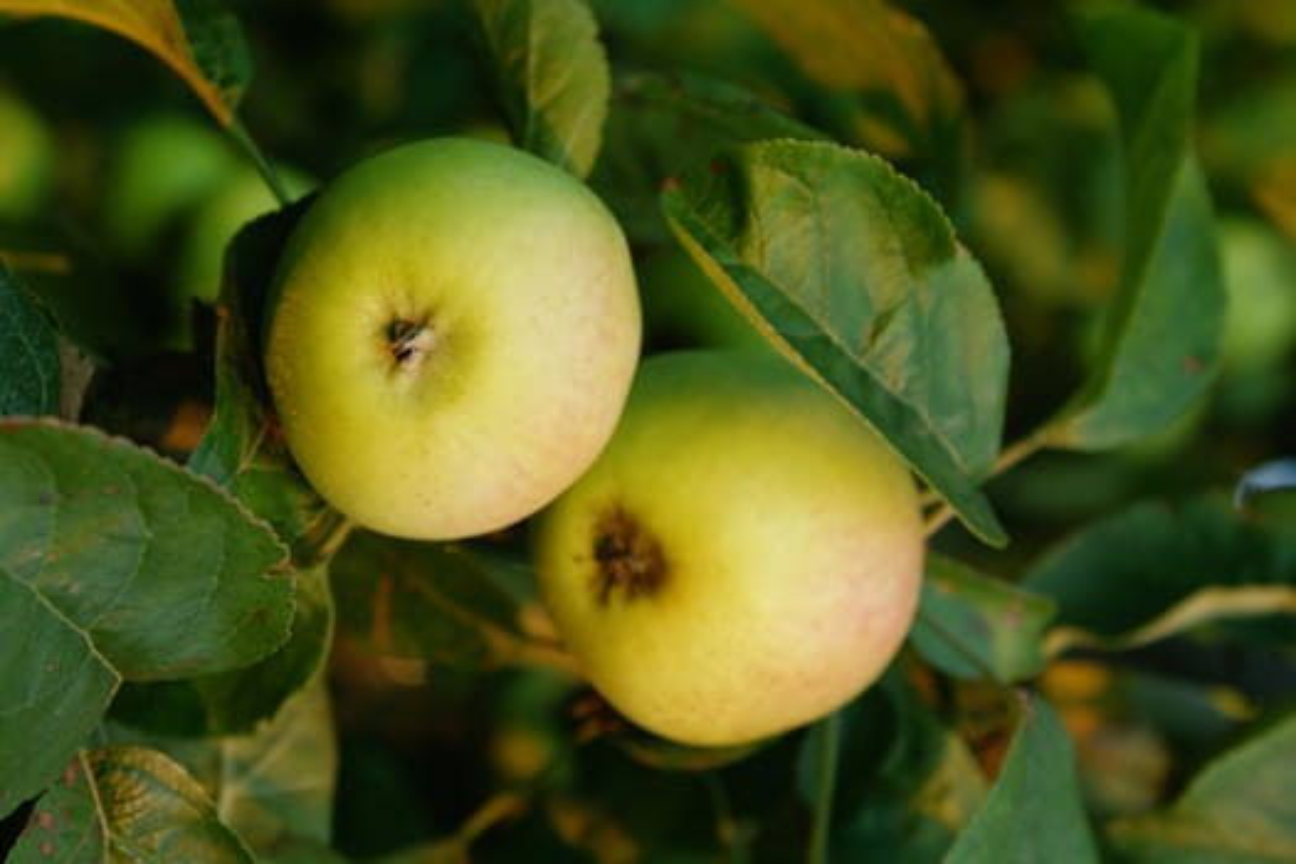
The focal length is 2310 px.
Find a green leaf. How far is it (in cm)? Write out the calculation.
Position in the image: (860, 299)
Endpoints: (731, 151), (1003, 541)
Span in the image = √((1003 - 731)² + (541 - 151)²) = 475 px
Real span ≈ 7.8 cm
Depth = focal length × real span / span in the image = 2310 × 7.8 / 475 = 37.9 cm
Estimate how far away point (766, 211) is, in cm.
36.5
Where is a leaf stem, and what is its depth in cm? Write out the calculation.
Position in the image: (998, 470)
Endpoints: (926, 527), (1052, 425)
Span in the image = √((1052 - 926)² + (527 - 425)²) = 162 px
Real span ≈ 3.1 cm
Depth = focal length × real span / span in the image = 2310 × 3.1 / 162 = 44.2 cm
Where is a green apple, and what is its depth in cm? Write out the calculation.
Position in the image: (452, 336)
Endpoints: (383, 529), (512, 149)
Span in the image = √((512 - 383)² + (529 - 149)²) = 401 px
Real span ≈ 6.1 cm
Depth = focal length × real span / span in the image = 2310 × 6.1 / 401 = 35.1 cm
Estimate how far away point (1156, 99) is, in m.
0.432
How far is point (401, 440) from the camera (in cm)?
34.8
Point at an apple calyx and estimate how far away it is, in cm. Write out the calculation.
Position in the image: (625, 559)
Endpoints: (615, 507), (633, 601)
Span in the image = √((633 - 615)² + (601 - 507)²) = 96 px
Real span ≈ 1.6 cm
Depth = focal length × real span / span in the image = 2310 × 1.6 / 96 = 38.5 cm
